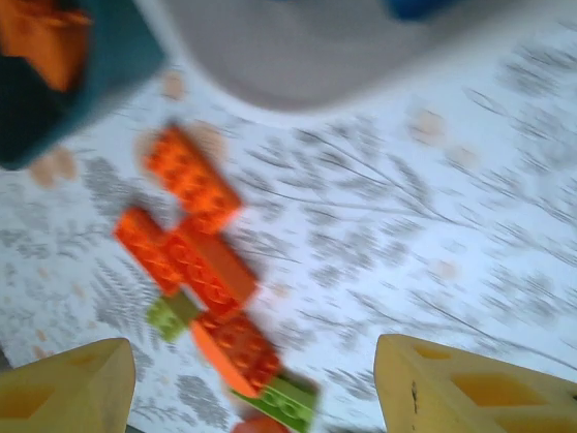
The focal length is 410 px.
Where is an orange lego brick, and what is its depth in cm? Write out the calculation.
Location: (238, 350)
Edge pixels: (207, 312), (265, 384)
Span in pixels = sqrt((265 - 207)^2 + (384 - 312)^2) = 92 px
Real span: about 5.9 cm
Distance = focal length * real span / span in pixels = 410 * 5.9 / 92 = 26.3 cm
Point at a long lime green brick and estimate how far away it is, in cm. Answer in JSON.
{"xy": [289, 402], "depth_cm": 27.0}
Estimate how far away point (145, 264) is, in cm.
29.3
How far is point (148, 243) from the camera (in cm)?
28.2
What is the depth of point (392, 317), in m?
0.211
